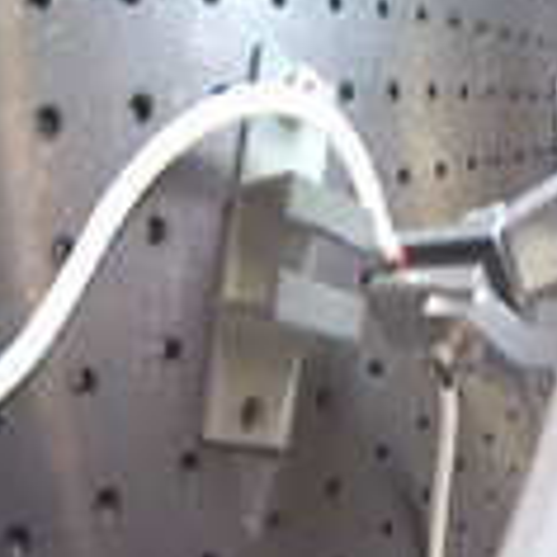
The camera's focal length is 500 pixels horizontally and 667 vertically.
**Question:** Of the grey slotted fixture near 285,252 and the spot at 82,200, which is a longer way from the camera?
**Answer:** the grey slotted fixture near 285,252

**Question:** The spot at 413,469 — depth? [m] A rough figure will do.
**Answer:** 0.18 m

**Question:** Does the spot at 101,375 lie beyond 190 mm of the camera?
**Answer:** no

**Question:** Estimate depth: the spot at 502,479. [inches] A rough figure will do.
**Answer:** 9 in

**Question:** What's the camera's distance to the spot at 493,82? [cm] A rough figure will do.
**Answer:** 22 cm

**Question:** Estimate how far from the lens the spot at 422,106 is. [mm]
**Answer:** 185 mm

